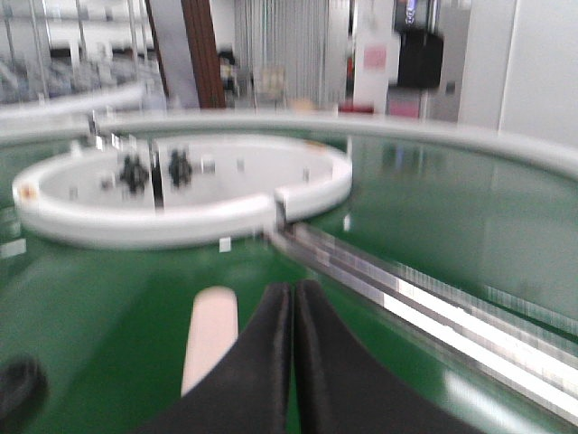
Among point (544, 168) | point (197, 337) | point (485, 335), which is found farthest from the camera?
point (544, 168)

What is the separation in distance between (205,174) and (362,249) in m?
0.638

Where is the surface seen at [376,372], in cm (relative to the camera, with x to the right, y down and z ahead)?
(1.4, 2.9, 7.5)

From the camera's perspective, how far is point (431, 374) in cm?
37.9

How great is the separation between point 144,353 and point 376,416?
1.284ft

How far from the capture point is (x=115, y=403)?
1.144 ft

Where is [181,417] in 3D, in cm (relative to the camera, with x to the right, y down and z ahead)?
(-1.5, 3.0, 6.2)

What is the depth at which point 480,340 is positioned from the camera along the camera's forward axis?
0.423 metres

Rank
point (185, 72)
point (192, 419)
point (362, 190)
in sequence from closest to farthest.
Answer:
1. point (192, 419)
2. point (362, 190)
3. point (185, 72)

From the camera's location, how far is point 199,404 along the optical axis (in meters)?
0.065

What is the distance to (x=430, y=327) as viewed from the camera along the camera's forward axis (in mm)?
442

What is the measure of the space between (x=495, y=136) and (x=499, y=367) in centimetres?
99.3

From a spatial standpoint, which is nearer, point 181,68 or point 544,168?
point 544,168

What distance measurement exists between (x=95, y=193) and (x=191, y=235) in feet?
1.527

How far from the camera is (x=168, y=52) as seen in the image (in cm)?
228.2

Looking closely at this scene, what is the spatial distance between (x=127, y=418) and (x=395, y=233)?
0.459m

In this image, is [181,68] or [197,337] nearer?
[197,337]

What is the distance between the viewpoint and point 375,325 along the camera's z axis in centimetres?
44.8

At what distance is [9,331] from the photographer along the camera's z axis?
43.9 cm

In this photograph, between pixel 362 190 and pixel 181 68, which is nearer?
pixel 362 190

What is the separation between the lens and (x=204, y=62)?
2.059m

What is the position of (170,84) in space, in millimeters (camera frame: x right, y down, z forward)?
(-638, -622, 2370)

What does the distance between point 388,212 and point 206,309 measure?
0.468 metres
